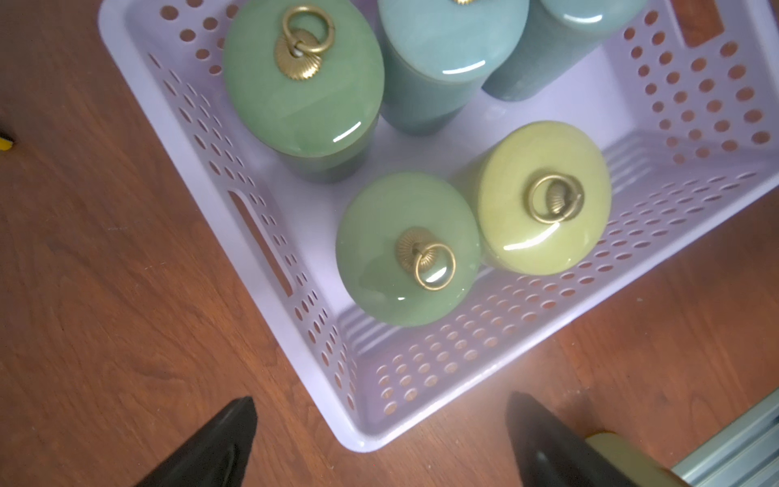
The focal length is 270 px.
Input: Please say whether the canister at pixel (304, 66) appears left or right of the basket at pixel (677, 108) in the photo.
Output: left
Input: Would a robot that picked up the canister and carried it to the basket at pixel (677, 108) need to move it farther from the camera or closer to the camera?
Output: farther
